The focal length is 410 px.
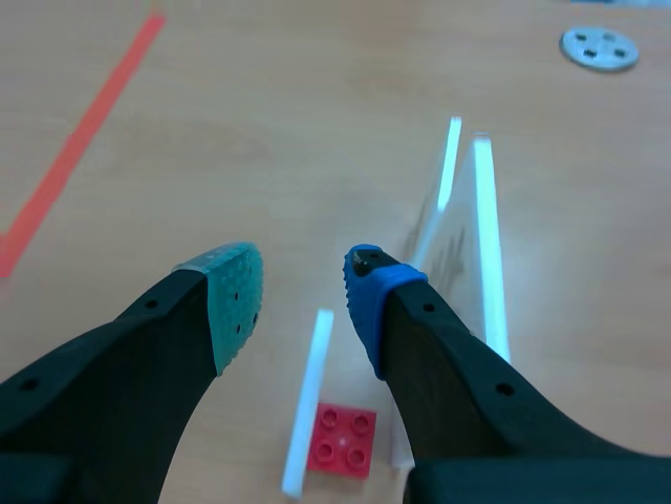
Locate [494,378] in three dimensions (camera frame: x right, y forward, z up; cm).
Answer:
(2.4, 6.4, -2.0)

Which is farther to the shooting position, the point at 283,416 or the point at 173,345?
the point at 283,416

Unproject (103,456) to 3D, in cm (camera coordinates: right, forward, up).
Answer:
(-3.8, 6.5, -3.3)

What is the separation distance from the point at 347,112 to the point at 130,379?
0.343m

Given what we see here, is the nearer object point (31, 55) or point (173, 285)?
point (173, 285)

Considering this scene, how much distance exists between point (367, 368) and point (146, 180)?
0.228m

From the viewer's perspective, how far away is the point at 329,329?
0.265 metres

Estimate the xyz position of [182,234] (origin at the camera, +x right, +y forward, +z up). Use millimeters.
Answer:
(-117, 301, 11)

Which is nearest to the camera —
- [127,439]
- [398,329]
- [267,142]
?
[127,439]

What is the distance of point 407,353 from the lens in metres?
0.087

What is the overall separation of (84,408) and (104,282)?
0.818 ft

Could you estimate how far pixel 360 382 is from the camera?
24.9 centimetres

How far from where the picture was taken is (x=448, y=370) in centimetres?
6.9

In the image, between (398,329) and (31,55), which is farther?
(31,55)

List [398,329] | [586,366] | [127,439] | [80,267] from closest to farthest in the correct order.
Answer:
[127,439]
[398,329]
[586,366]
[80,267]

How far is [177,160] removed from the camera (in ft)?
1.115

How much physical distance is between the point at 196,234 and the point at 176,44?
0.250m

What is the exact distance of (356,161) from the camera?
1.135 ft

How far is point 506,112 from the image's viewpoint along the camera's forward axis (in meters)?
0.386

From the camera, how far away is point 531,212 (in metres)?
0.323

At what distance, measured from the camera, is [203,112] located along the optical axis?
0.372 meters

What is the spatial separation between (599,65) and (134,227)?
0.469 m

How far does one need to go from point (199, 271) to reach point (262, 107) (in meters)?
0.315
